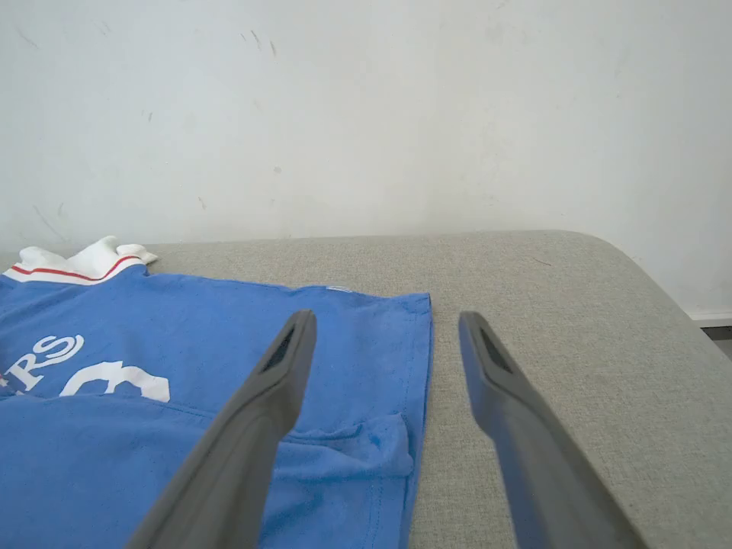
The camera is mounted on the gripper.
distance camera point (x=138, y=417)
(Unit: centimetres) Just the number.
25.9

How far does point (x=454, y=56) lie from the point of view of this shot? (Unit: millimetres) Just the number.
451

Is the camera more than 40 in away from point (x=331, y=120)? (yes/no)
no

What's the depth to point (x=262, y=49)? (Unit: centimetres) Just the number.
45.4

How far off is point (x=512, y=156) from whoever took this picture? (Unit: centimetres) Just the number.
52.7

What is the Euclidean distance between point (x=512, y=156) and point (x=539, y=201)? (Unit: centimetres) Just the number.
9.2

